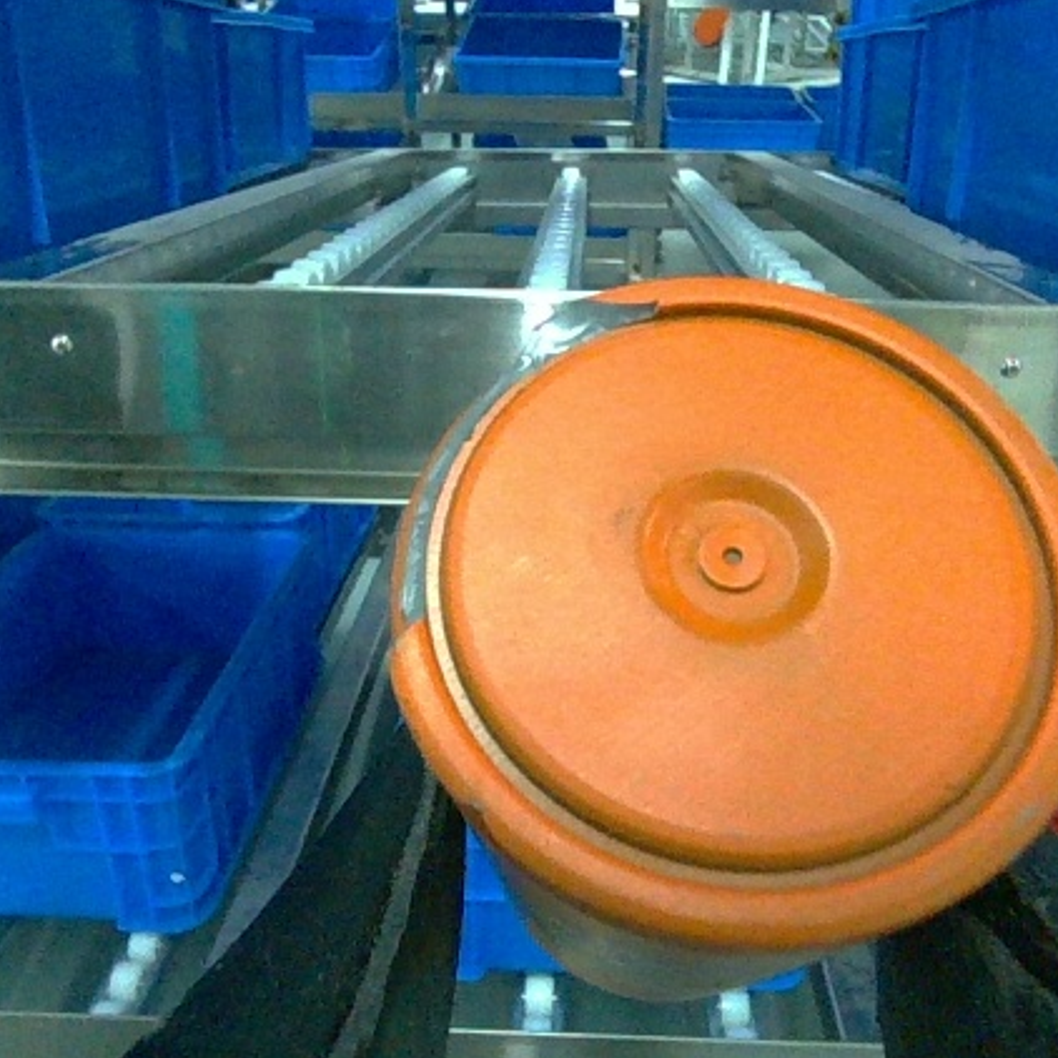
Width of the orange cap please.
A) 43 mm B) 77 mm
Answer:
A) 43 mm
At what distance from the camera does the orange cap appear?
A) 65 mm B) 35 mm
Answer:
A) 65 mm
